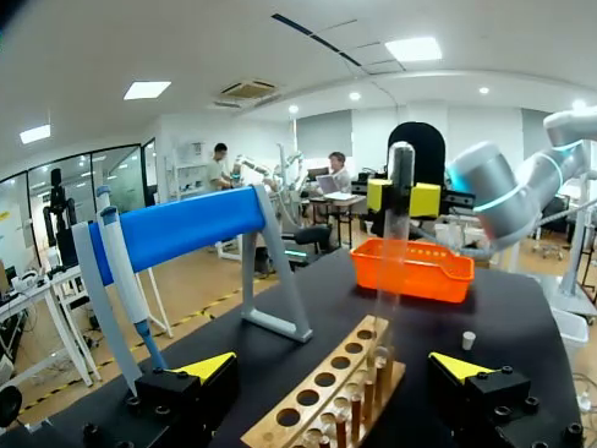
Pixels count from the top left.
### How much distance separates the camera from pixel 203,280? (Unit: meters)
2.77 metres.

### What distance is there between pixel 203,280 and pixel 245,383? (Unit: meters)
2.67 metres.

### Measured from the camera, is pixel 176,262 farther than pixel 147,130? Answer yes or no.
No.

